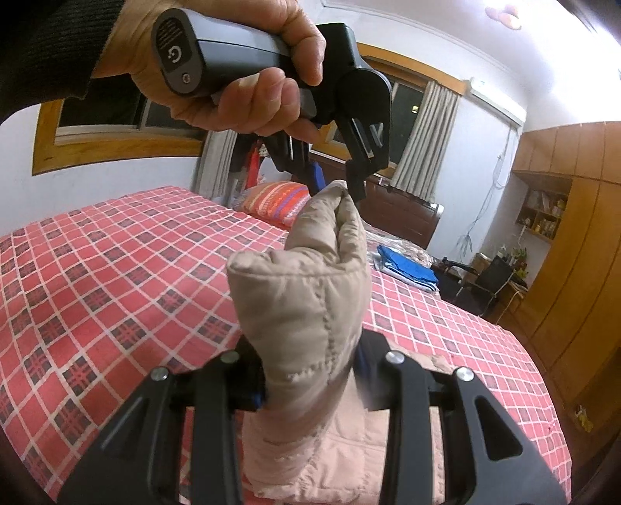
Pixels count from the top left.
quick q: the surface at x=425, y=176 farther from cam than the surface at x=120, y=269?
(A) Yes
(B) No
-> (A) Yes
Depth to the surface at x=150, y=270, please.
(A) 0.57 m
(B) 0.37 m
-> (B) 0.37 m
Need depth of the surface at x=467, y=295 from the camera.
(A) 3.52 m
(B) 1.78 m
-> (B) 1.78 m
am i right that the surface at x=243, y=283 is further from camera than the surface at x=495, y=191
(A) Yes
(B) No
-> (B) No
